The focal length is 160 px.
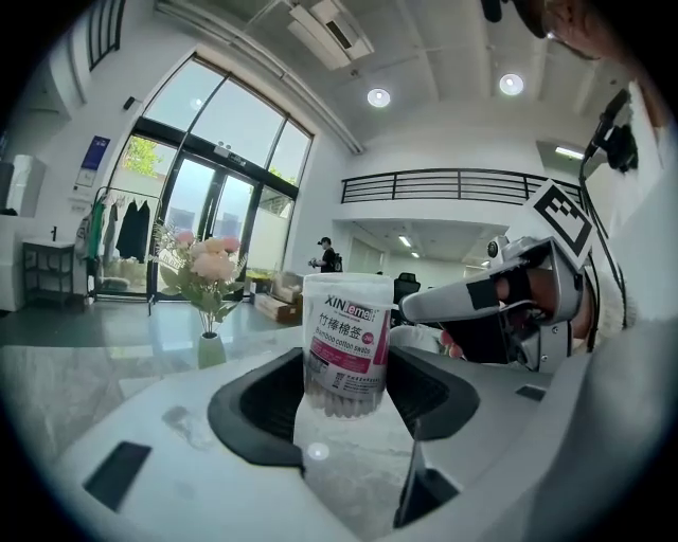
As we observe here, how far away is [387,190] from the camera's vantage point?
364.3 cm

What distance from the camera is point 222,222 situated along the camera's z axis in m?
2.34

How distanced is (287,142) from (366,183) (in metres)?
2.22

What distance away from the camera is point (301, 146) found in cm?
337.1

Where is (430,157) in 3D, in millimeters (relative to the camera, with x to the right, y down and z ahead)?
(2069, -2677, 3037)

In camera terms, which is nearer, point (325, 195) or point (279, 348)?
point (279, 348)

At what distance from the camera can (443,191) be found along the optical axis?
9.532 feet

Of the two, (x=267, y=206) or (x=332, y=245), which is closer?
(x=267, y=206)

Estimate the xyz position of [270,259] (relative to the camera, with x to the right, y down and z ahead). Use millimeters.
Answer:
(-1551, -227, 3275)

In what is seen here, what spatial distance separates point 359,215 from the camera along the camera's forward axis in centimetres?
386.8

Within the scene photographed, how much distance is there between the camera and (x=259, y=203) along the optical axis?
2.85 m

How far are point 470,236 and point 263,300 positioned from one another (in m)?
5.10

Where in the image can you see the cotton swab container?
(345, 340)

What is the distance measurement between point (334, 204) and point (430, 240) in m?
3.31

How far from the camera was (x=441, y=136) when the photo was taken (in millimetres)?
2873

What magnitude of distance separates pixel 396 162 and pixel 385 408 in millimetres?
4631

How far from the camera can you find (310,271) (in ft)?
12.98
